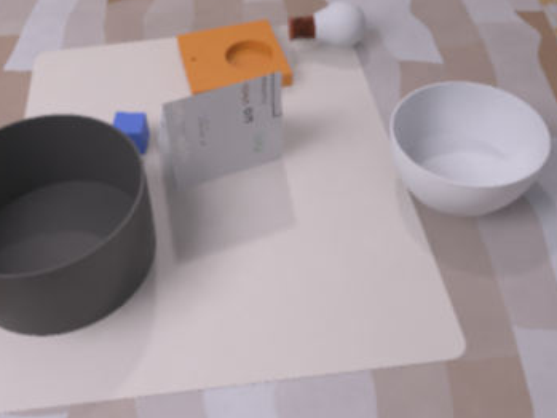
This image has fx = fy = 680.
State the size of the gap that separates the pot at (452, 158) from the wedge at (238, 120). 9.0 cm
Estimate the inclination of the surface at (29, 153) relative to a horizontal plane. 88°
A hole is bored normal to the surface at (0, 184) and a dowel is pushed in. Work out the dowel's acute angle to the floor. 2°
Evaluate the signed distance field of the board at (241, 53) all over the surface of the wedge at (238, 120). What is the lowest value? 2.9 cm
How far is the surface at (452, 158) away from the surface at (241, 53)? 24.7 cm
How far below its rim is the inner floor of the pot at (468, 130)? 4.9 cm
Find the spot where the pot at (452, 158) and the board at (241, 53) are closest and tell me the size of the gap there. 12.8 cm
